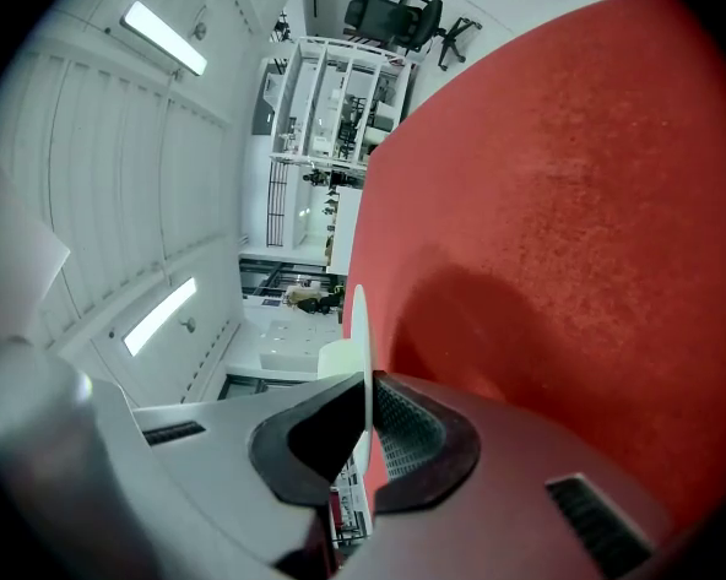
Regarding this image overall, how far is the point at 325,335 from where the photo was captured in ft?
11.002

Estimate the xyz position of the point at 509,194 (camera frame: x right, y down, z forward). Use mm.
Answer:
(69, -45, 67)

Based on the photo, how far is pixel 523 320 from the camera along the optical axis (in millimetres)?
61

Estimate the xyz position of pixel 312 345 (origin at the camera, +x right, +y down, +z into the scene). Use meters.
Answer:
(-0.883, 0.957, 3.091)

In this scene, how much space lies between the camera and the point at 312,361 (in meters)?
2.976

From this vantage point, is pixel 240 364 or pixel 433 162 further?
pixel 240 364

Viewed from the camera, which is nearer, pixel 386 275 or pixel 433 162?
pixel 433 162

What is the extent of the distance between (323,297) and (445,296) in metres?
4.226

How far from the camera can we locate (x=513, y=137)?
5.8 centimetres

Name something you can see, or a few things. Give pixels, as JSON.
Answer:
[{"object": "red table", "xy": [565, 217]}, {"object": "plate", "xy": [358, 319]}]

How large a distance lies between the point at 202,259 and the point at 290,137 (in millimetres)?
2278

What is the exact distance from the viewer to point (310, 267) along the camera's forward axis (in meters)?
5.837

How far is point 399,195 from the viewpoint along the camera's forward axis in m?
0.212

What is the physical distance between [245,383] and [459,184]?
13.371ft

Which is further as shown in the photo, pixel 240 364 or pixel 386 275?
pixel 240 364

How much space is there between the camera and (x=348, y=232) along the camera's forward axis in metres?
0.720

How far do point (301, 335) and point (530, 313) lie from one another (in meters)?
3.477

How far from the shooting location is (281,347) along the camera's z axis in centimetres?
290.9
